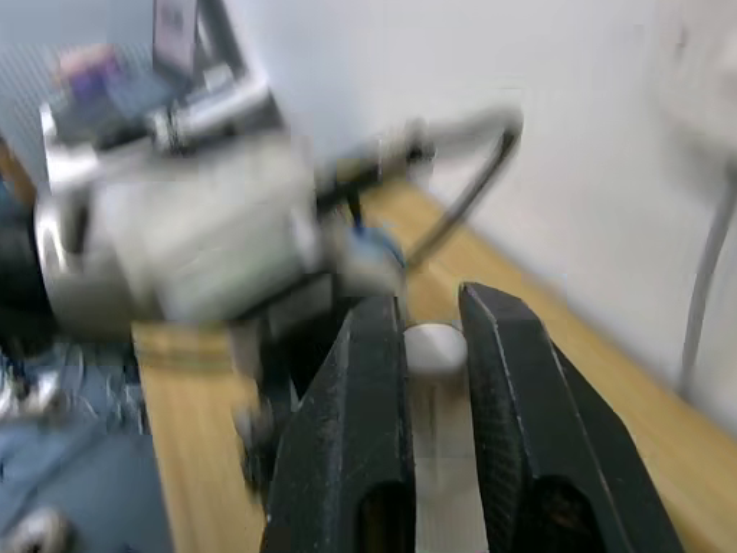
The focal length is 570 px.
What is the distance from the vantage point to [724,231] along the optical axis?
0.252 m

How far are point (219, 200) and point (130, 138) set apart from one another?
905 millimetres

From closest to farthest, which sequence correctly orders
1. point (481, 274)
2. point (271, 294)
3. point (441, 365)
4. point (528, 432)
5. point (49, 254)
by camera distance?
point (528, 432) < point (441, 365) < point (271, 294) < point (49, 254) < point (481, 274)

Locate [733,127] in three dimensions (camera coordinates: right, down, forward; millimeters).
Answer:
(132, -54, 195)

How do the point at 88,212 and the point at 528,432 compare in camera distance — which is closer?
the point at 528,432

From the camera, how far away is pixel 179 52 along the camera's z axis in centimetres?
103.6

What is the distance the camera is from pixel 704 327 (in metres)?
0.298

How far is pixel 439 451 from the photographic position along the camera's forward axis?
0.097 meters

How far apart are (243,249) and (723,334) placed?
26.0 cm

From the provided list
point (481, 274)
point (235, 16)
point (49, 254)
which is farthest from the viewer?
point (235, 16)

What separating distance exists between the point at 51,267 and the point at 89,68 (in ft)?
3.863

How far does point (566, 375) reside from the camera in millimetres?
71

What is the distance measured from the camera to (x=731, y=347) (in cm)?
28.9

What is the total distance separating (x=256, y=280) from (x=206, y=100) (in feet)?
2.944

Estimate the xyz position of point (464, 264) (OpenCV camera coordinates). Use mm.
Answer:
(79, -9, 459)

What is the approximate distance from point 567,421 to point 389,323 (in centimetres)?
2.8

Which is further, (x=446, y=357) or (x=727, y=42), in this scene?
(x=727, y=42)

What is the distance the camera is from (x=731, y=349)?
290 mm

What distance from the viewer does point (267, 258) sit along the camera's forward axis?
0.157m

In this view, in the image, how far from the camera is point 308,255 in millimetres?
158

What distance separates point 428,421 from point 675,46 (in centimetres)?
18.6

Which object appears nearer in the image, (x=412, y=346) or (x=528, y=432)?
(x=528, y=432)

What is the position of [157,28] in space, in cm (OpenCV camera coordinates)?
(-41.3, -48.6, 108.2)
